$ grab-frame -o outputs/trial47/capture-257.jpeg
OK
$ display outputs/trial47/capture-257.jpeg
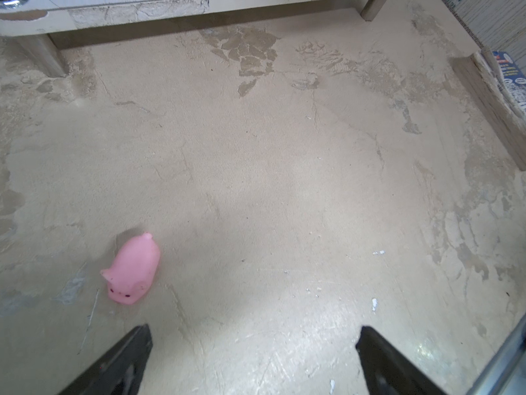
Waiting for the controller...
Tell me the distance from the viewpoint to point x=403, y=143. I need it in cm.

About 31.2 centimetres

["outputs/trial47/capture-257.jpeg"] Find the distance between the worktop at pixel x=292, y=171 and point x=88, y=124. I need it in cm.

About 20.7 centimetres

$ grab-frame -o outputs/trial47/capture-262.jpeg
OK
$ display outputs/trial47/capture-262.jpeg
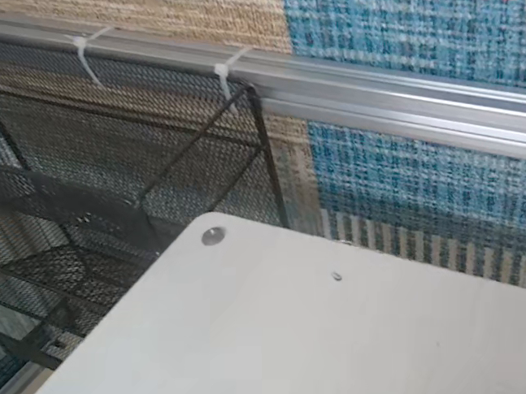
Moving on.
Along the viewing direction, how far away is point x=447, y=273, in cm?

About 26.1 centimetres

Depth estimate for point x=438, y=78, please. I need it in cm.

About 33.8 centimetres

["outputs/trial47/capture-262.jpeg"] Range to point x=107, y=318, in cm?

About 28.8 centimetres

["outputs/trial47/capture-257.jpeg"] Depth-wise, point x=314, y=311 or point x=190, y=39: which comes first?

Point x=314, y=311

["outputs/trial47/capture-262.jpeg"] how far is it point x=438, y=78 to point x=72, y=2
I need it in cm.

About 31.5 centimetres

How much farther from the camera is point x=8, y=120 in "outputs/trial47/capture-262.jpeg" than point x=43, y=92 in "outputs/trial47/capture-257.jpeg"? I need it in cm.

40.1 centimetres

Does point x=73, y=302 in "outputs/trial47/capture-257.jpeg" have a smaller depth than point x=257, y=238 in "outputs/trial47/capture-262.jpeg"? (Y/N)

Y

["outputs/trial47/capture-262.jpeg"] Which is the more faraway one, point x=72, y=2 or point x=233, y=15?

Point x=72, y=2

